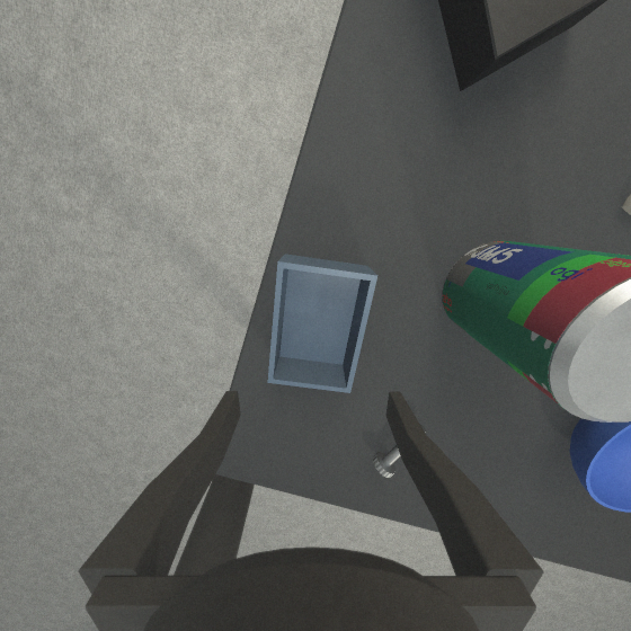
The scene depth at the surface at [96, 273] is 102 cm.
The depth gap between the can at [551, 320] and the farther tray at [319, 322] is 11 cm.
Looking through the camera, the bolt at [388, 461] is about 25 cm away.
